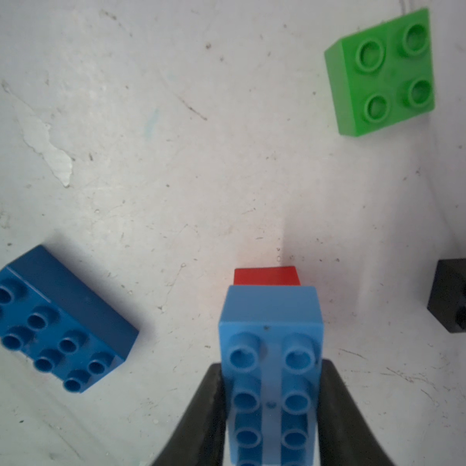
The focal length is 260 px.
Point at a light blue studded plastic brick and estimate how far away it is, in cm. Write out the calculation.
Pixel: (270, 327)
Edge pixels: (223, 375), (320, 375)
Apparent size = 320 - 223 = 97 px
Actual size ≈ 2.7 cm
Distance = focal length * actual size / apparent size = 260 * 2.7 / 97 = 7.2 cm
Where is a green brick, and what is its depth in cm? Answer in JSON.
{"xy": [379, 62], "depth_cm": 8.9}
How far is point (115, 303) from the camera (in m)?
0.14
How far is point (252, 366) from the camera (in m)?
0.07
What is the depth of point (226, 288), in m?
0.14
